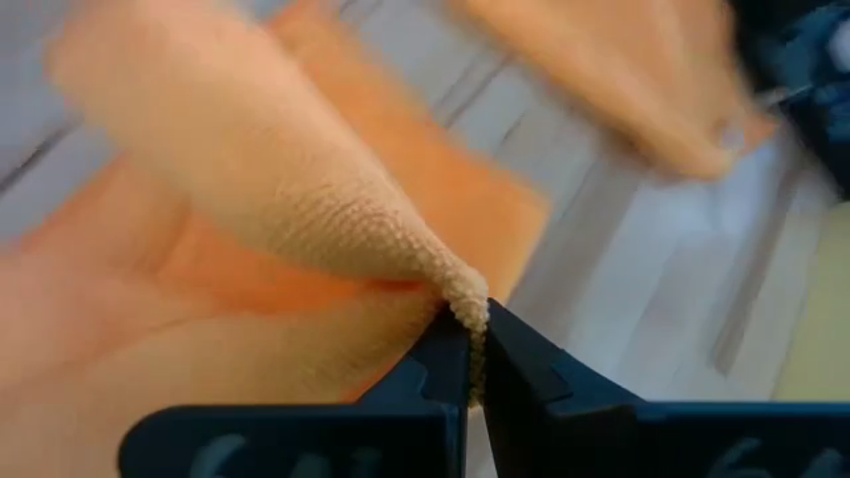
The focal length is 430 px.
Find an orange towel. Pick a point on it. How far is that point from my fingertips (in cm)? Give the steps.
Where the fingertips would meet: pixel (468, 318), depth ~ 11.0 cm
Orange towel: pixel (164, 316), depth ~ 14.7 cm
Ahead = object depth - fingertip depth = 14.7 - 11.0 = 3.7 cm
Right of the fingertips ~ -10.1 cm
Down from the fingertips ~ 0.6 cm
Straight-line distance = sqrt(ahead**2 + right**2 + down**2) = sqrt(3.7**2 + (-10.1)**2 + 0.6**2) = 10.8 cm
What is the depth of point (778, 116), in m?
0.323
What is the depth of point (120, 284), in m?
0.143
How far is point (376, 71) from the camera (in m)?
0.191
